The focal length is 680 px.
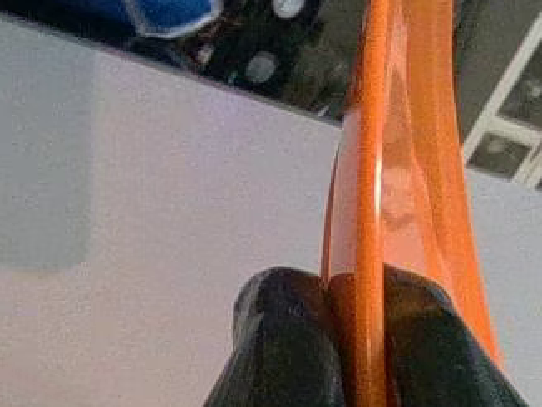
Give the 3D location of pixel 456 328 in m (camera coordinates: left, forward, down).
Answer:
(-0.019, 0.070, 0.013)

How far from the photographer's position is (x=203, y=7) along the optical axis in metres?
0.795

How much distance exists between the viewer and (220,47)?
0.999 metres

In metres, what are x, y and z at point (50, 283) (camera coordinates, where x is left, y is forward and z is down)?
(0.107, 0.329, 0.039)

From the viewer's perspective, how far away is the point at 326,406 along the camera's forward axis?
0.062 m

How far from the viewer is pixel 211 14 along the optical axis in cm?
80.6

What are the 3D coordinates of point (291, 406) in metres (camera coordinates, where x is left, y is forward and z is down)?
(-0.002, 0.061, 0.018)

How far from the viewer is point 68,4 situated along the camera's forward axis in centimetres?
73.3

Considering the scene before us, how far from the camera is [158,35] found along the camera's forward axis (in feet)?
2.550

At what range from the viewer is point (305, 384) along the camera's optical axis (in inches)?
2.48

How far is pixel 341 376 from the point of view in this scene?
0.226ft

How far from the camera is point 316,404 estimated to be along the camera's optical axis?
0.201ft
